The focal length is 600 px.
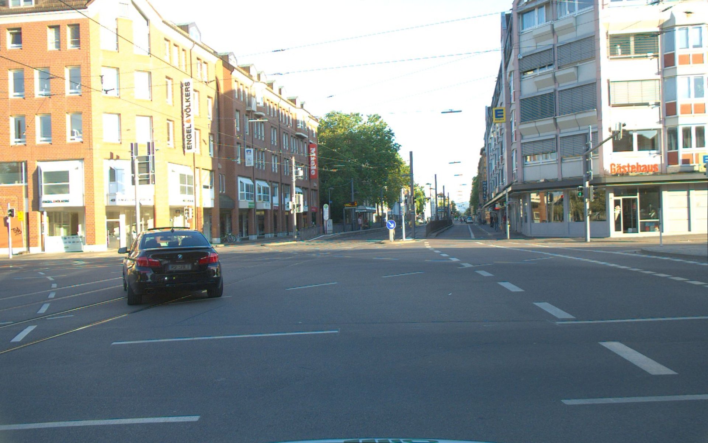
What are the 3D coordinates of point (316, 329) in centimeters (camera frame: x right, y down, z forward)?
(-63, 157, 884)

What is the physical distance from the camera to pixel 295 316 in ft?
33.0

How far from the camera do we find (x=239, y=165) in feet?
206

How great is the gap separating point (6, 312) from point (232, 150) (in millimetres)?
49947

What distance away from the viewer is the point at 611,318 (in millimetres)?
8784

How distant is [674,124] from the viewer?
38.1 meters

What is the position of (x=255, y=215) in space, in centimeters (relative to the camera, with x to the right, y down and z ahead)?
(-1160, -30, 6634)

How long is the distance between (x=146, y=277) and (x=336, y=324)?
159 inches

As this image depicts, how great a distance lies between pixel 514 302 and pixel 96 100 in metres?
40.9

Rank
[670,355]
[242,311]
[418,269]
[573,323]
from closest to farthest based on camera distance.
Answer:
1. [670,355]
2. [573,323]
3. [242,311]
4. [418,269]

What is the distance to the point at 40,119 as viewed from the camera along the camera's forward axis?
44.1m

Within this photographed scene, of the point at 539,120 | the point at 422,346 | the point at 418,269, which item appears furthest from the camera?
the point at 539,120

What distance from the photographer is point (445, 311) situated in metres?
9.95

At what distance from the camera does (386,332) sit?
8289 mm

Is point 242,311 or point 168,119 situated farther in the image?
point 168,119

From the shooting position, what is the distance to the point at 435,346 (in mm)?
7366

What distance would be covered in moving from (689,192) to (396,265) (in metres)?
27.3

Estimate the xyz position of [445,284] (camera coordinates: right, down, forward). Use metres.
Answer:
(1.97, 1.45, 13.69)

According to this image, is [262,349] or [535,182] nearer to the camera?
[262,349]

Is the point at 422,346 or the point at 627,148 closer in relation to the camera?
the point at 422,346

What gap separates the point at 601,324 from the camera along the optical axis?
328 inches

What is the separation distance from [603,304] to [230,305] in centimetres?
686

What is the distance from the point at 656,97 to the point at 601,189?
827cm
